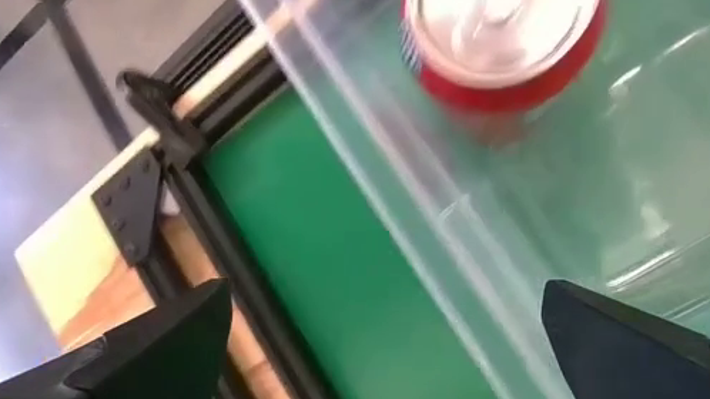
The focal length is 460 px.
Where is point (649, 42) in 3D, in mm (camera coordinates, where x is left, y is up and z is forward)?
(-138, 74, 220)

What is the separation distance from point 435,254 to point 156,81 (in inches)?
7.94

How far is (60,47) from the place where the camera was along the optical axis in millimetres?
1178

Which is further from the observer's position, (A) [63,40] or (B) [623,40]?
(A) [63,40]

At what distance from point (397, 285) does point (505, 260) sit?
0.060 m

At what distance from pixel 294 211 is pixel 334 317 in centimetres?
6.7

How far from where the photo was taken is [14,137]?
1.236 meters

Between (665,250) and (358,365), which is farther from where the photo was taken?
(358,365)

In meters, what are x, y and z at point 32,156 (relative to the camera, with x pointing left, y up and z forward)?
(0.863, 0.116, 1.214)

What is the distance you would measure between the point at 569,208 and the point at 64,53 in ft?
4.344

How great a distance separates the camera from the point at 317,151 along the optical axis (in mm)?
273

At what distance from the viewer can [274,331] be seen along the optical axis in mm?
266

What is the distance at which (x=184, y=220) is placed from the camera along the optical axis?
0.291m

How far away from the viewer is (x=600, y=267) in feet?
0.738

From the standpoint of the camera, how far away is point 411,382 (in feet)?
0.844

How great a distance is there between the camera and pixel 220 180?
294 mm

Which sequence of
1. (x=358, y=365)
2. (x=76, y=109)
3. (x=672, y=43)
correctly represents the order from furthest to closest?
1. (x=76, y=109)
2. (x=358, y=365)
3. (x=672, y=43)

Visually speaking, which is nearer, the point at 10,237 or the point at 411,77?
the point at 411,77

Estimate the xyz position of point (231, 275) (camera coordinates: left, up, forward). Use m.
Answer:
(0.074, -0.046, 0.274)

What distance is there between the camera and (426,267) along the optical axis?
0.812 feet

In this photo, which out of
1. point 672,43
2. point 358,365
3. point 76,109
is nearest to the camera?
point 672,43

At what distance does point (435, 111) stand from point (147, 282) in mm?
206
